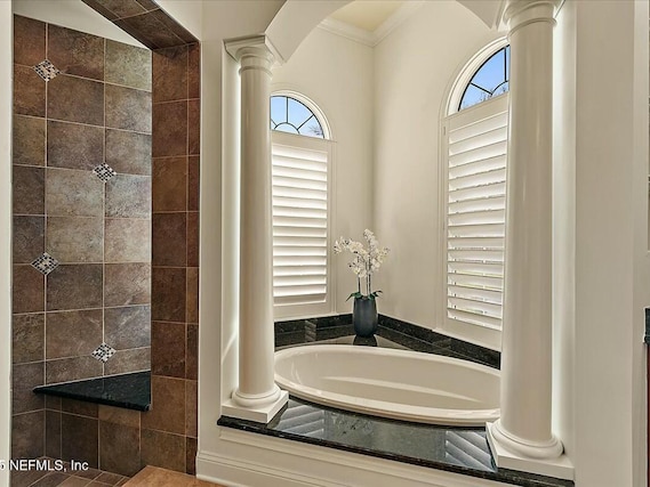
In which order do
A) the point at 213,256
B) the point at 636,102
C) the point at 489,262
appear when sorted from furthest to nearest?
the point at 489,262
the point at 213,256
the point at 636,102

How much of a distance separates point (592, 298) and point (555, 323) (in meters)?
0.18

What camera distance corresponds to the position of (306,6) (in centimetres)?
163

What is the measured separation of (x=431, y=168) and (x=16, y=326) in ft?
8.88

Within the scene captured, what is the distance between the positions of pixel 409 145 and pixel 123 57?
2.02 m

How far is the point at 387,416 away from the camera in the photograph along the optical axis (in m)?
1.66

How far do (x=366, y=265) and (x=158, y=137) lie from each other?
1704 mm

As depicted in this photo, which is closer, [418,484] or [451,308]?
[418,484]

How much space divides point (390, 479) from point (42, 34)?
2.94 meters

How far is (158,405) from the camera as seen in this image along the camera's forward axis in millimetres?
1767

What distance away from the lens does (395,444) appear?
1456 mm

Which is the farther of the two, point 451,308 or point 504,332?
point 451,308

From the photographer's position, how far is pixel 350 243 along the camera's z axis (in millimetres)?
2829

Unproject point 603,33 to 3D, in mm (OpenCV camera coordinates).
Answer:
(921, -694, 1185)

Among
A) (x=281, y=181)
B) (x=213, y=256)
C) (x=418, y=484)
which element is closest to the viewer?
(x=418, y=484)

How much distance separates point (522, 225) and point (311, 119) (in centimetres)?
213

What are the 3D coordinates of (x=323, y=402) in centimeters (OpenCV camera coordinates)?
(-1, 79, 179)

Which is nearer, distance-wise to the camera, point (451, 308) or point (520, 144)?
point (520, 144)

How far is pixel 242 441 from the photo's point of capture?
5.41 feet

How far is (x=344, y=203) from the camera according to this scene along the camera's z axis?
3049mm

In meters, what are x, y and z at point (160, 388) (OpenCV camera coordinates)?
(-0.80, 0.70, 1.76)

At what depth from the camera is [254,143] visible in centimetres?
168

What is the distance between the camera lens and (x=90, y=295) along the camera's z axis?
2.22 metres
